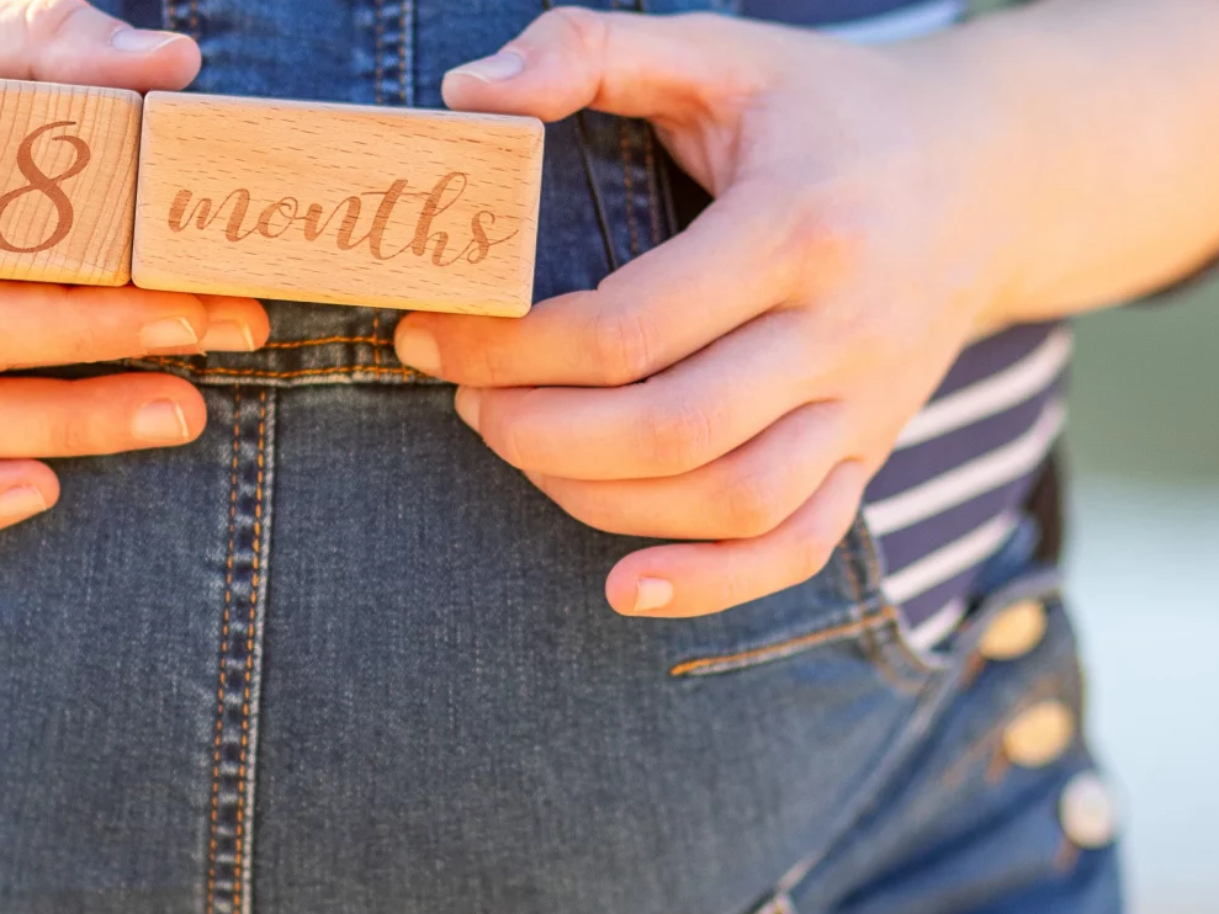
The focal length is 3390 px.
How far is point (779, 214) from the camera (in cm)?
70.4
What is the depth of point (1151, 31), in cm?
80.8
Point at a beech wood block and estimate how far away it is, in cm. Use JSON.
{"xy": [337, 203], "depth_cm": 69.1}
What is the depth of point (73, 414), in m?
0.710
